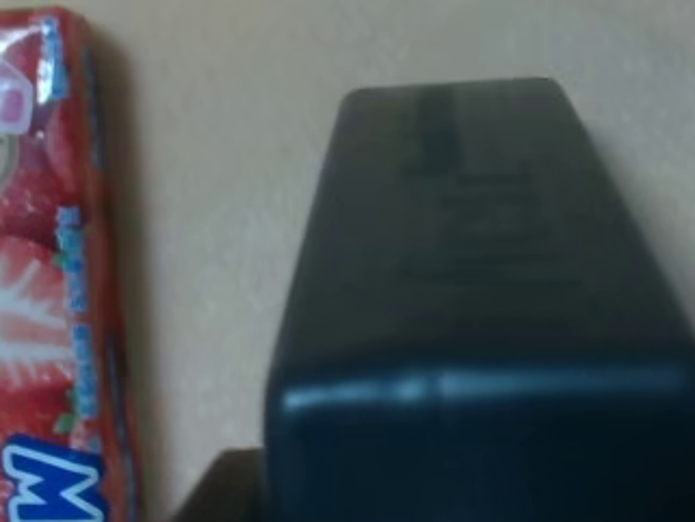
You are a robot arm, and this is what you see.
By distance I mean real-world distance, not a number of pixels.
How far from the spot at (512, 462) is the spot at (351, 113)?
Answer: about 8.9 cm
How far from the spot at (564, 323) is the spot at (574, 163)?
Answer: about 4.7 cm
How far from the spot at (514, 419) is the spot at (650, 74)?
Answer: about 12.8 cm
